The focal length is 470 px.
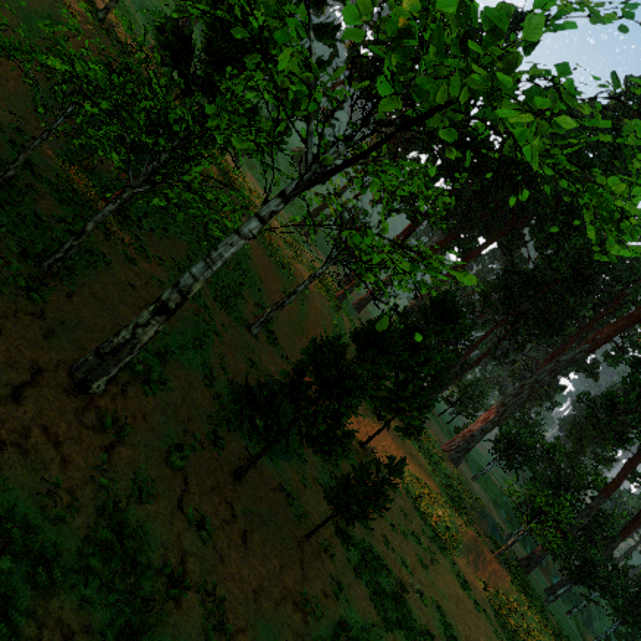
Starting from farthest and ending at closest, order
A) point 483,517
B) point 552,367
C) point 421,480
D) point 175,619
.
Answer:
point 552,367, point 483,517, point 421,480, point 175,619

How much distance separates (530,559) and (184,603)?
30.9 meters

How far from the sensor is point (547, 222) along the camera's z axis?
40.7m

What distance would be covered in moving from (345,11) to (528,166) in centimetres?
3481

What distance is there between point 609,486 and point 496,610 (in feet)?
45.1

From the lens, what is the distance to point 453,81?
444cm

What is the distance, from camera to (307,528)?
48.6 ft

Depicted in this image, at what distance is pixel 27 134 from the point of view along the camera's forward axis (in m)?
18.1

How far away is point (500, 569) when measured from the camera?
91.2ft

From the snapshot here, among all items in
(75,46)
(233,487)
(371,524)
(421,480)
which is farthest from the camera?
(421,480)

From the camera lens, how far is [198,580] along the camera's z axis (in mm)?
9936

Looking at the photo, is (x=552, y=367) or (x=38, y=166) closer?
(x=38, y=166)

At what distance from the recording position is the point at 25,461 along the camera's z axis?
8.07 metres

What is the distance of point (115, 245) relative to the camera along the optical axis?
17.4 m

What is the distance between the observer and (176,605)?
9.05 meters

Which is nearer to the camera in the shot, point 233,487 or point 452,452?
point 233,487

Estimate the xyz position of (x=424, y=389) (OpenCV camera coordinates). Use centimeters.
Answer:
(546, 347, 2472)

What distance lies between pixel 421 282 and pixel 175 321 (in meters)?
11.6

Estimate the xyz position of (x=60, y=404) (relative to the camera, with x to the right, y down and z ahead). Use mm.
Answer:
(-5064, 1582, 9457)

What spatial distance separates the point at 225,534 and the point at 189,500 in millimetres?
1204

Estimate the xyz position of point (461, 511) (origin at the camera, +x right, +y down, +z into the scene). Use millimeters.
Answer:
(8753, 11626, 29933)

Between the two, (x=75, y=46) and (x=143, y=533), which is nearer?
(x=143, y=533)

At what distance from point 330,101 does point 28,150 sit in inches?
398
